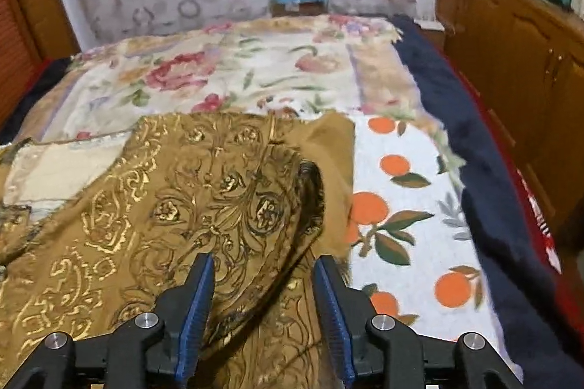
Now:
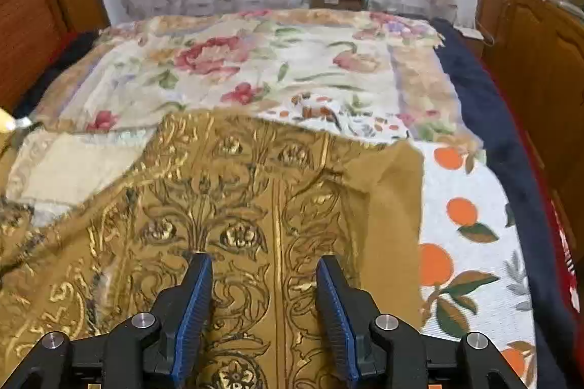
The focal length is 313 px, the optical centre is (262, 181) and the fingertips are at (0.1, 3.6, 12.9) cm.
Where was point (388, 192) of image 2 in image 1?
[317, 149]
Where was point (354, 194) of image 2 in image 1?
[294, 158]
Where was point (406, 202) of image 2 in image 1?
[335, 157]
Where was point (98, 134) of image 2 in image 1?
[83, 141]
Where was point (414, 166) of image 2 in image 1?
[341, 129]
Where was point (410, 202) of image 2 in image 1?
[338, 156]
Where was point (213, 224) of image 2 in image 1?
[186, 200]
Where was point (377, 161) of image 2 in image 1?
[308, 127]
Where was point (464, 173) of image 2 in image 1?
[396, 136]
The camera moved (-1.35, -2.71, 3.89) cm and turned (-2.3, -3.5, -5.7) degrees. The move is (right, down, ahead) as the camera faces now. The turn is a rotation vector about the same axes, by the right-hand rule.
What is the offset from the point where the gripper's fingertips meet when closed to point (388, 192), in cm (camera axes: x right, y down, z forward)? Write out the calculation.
Same point in image 1: (317, 149)
Lens distortion: small
Corrected for the turn = (317, 149) rotated by (2.3, 3.5, 5.7) degrees = (341, 142)
Parallax in y = 142 - 192 = -50 px
Pixels from centre = 142 - 181 = -39 px
Depth = (focal length * move down - pixels from centre * move ahead) / parallax = (313 * (-2.71) - (-39) * 3.89) / (-50) = (-848.23 - (-151.71)) / (-50) = -696.52 / (-50) = 13.9 cm
Right of the camera ≈ 5.9 cm
Down from the camera ≈ 0.5 cm
Offset = (right, down, depth) - fingertips = (5.9, 0.5, 13.9) - (0.1, 3.6, 12.9) = (5.8, -3.1, 1.0) cm
Between the fingers? no
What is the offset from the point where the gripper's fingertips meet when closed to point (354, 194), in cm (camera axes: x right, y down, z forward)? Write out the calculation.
Same point in image 1: (294, 158)
Lens distortion: small
Corrected for the turn = (294, 158) rotated by (2.3, 3.5, 5.7) degrees = (316, 149)
Parallax in y = 149 - 194 = -45 px
Pixels from centre = 149 - 181 = -32 px
Depth = (focal length * move down - pixels from centre * move ahead) / parallax = (313 * (-2.71) - (-32) * 3.89) / (-45) = (-848.23 - (-124.48)) / (-45) = -723.75 / (-45) = 16.1 cm
Right of the camera ≈ 4.9 cm
Down from the camera ≈ 0.7 cm
Offset = (right, down, depth) - fingertips = (4.9, 0.7, 16.1) - (0.1, 3.6, 12.9) = (4.8, -2.9, 3.2) cm
Between the fingers? no
